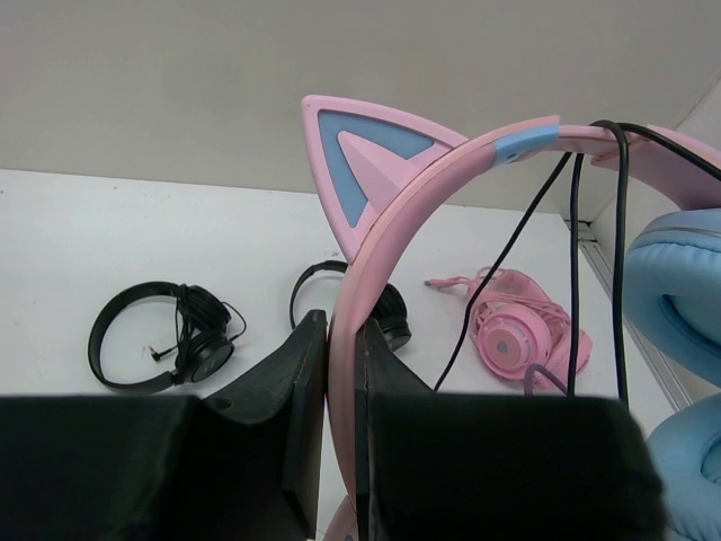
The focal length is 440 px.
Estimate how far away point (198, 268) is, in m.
0.650
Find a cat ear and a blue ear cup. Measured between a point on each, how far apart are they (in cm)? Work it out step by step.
Cat ear: pixel (368, 149), depth ≈ 13.4 cm
Blue ear cup: pixel (671, 271), depth ≈ 15.1 cm
Difference across the image ≈ 11.1 cm
Depth difference = 15.1 − 13.4 = 1.7 cm
Total distance = √(difference across the image² + depth difference²) = √(11.1² + 1.7²) = 11.2 cm
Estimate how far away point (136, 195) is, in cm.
70.8
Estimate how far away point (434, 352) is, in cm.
65.9
